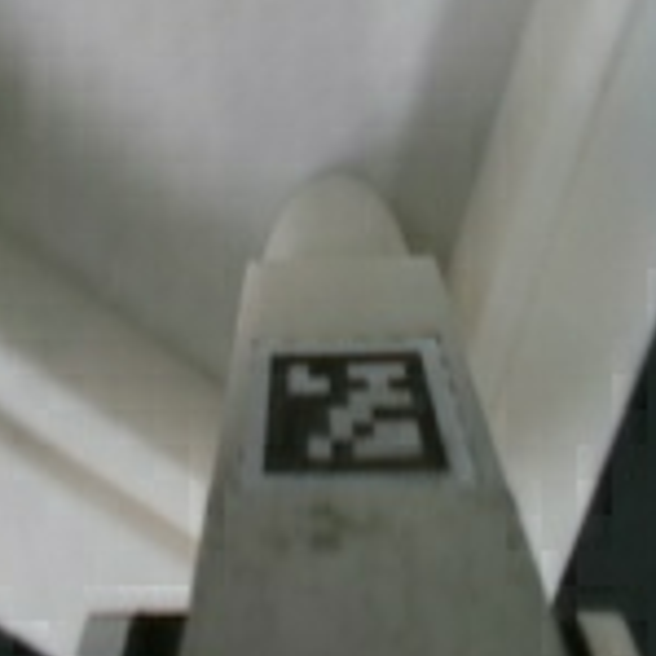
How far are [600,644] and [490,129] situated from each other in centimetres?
6.9

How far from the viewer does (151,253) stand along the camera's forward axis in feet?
0.462

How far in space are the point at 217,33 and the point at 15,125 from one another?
0.137ft

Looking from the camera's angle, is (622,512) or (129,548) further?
(622,512)

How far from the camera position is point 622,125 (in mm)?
111

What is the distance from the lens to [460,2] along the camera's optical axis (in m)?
0.133

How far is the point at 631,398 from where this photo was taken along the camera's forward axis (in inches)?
5.99

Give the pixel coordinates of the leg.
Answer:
(354, 473)

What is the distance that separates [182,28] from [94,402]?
43 millimetres

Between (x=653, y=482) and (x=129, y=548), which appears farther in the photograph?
(x=653, y=482)

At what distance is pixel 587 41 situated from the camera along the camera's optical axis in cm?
10.9

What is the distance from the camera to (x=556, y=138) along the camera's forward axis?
11.2 centimetres

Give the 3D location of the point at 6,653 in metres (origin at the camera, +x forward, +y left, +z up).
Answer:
(0.162, 0.075, -0.043)

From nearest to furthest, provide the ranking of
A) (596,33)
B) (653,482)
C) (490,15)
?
(596,33) < (490,15) < (653,482)

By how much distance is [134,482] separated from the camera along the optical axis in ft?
0.403

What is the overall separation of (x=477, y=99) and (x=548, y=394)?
1.43 inches

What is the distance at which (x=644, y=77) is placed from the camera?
0.110m

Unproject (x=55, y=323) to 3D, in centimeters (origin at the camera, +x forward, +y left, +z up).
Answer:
(13.2, 5.3, 0.0)
